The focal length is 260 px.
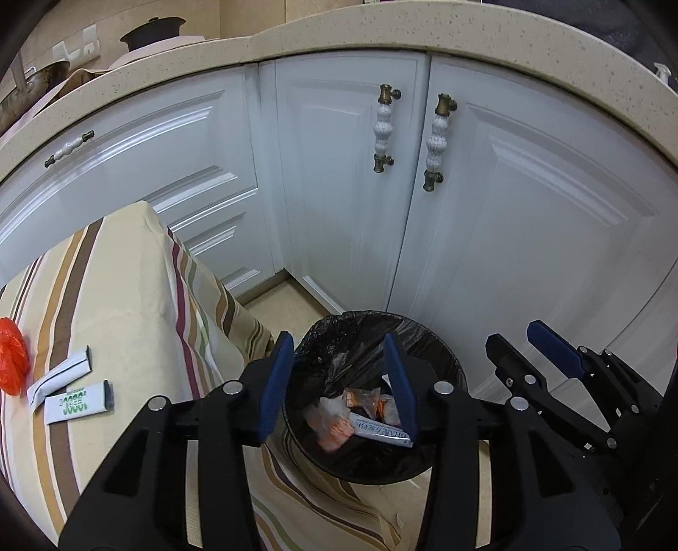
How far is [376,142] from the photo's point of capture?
29.2 centimetres

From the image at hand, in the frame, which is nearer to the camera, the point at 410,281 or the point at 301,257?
the point at 410,281

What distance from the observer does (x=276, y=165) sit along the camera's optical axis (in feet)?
1.85

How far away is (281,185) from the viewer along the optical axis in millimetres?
595

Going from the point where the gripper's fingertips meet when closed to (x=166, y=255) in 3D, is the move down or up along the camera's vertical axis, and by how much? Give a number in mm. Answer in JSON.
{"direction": "up", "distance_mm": 53}

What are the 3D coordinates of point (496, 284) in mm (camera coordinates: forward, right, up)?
(295, 203, -13)

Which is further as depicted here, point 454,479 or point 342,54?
point 342,54

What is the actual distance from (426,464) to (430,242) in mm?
309

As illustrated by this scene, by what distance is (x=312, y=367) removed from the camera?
0.40 m

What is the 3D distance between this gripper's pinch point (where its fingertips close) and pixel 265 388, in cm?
5.6

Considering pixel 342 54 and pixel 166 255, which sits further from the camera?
pixel 342 54

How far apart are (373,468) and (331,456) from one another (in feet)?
0.21

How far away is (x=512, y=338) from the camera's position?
30.7cm

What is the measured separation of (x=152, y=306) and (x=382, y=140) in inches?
11.71

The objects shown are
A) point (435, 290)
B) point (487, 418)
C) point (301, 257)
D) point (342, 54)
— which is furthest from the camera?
point (301, 257)

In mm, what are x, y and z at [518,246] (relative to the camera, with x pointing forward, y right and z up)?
(248, 205, 32)

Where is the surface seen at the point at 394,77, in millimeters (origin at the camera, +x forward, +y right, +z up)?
(246, 66, 237)

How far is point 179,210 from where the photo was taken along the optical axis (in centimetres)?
49.5

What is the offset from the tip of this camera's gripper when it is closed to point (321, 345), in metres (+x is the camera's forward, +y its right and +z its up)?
(0.278, -0.029, -0.079)

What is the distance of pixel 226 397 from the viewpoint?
71 mm

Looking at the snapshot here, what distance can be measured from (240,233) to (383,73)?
534 mm

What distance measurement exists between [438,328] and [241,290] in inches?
23.10

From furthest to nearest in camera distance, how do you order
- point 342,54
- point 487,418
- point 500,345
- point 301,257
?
point 301,257, point 342,54, point 500,345, point 487,418

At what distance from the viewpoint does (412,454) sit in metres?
0.31

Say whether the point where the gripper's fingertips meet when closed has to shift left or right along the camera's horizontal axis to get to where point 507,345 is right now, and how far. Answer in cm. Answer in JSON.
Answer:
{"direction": "right", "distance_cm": 9.8}

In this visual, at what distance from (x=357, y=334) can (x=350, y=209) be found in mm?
217

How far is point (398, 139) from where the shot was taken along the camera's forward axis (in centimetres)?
29.6
